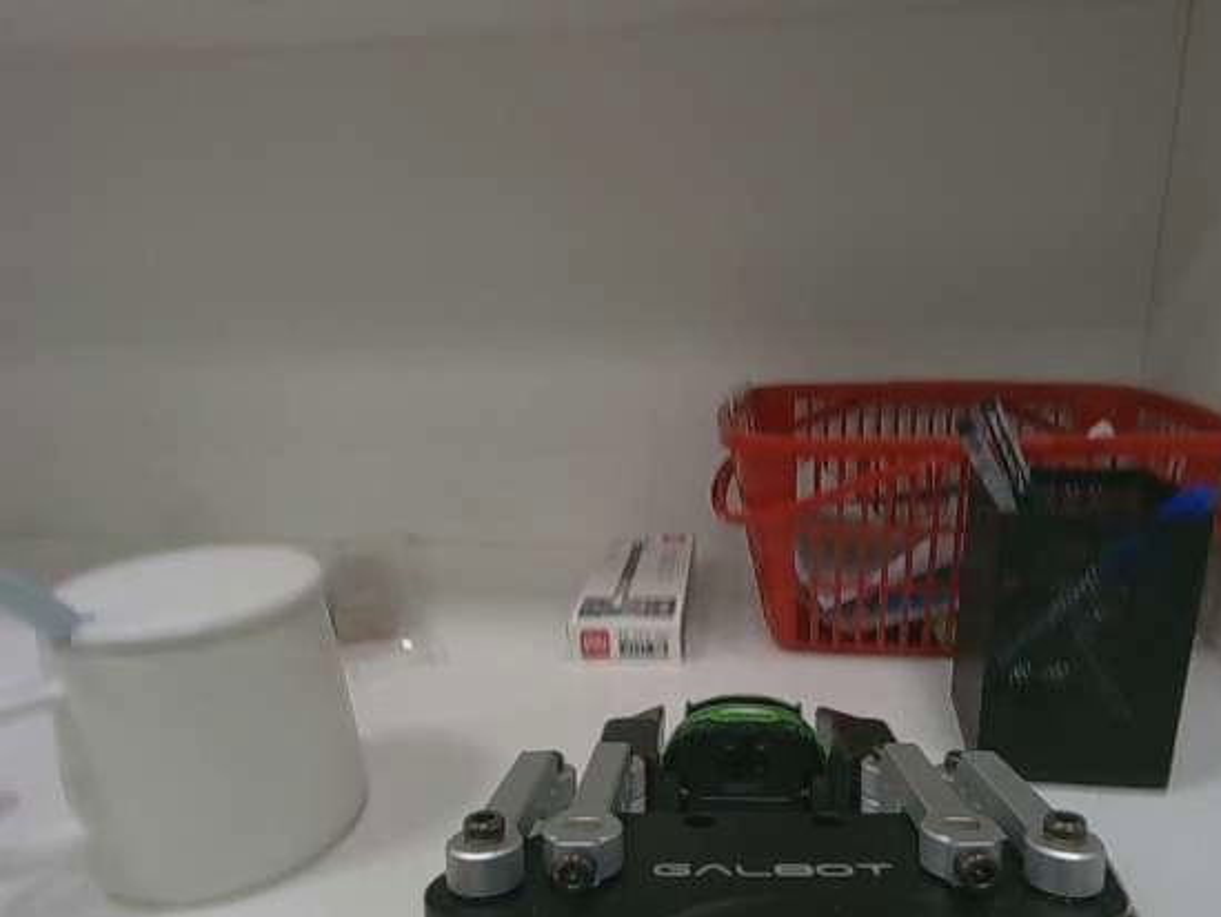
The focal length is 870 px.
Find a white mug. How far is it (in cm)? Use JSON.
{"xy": [198, 716], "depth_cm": 26.2}
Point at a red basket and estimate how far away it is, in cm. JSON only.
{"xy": [889, 522], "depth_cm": 40.2}
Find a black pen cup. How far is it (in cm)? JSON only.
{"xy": [1080, 625], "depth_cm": 30.8}
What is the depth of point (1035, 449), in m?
0.37
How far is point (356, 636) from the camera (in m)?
0.45
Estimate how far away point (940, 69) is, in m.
0.50
